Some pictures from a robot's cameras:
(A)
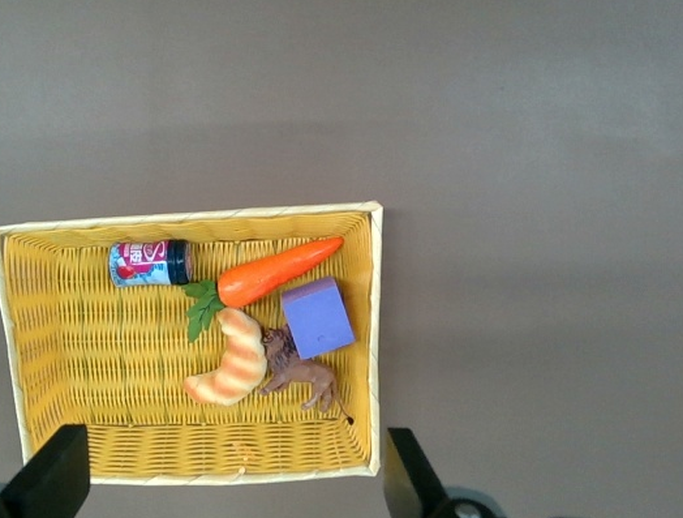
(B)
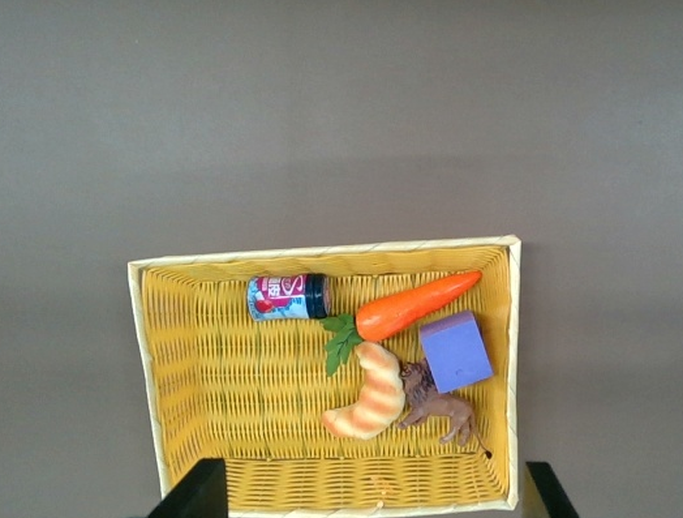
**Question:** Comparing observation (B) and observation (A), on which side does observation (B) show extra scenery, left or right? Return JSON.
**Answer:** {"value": "left"}

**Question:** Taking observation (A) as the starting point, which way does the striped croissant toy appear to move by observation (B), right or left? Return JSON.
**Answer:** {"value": "right"}

